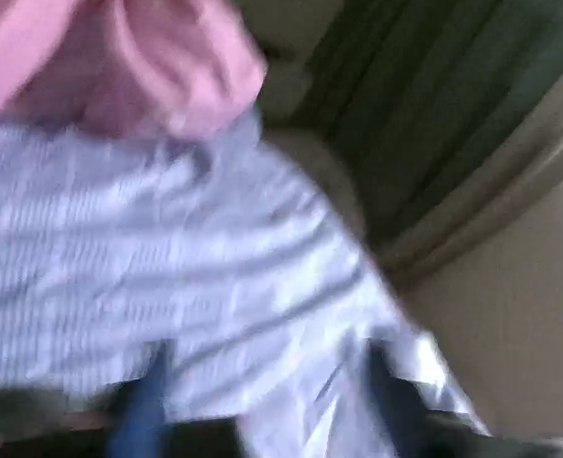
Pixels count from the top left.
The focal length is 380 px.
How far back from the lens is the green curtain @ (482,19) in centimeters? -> 107.8 cm
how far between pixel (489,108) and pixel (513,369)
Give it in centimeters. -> 81.0 cm
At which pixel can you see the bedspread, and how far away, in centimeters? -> (45,237), 25.8 cm
